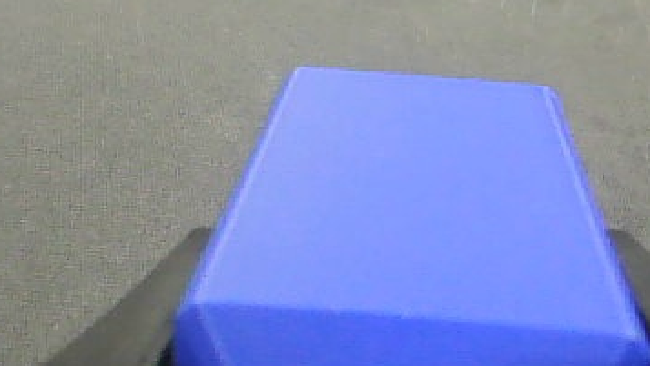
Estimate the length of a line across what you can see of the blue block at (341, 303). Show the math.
Real size ≈ 4.5 cm
Edges: (184, 303), (632, 303)
Size in the image = 632 − 184 = 448 px
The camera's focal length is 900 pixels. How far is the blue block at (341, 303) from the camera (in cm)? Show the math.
Depth = focal length × real size ÷ size in the image = 900 × 4.5 ÷ 448 = 9.0 cm
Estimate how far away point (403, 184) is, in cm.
10.7
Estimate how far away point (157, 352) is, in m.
0.087
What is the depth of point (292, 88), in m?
0.132
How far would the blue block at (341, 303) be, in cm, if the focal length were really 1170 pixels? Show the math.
Depth = focal length × real size ÷ size in the image = 1170 × 4.5 ÷ 448 = 11.8 cm
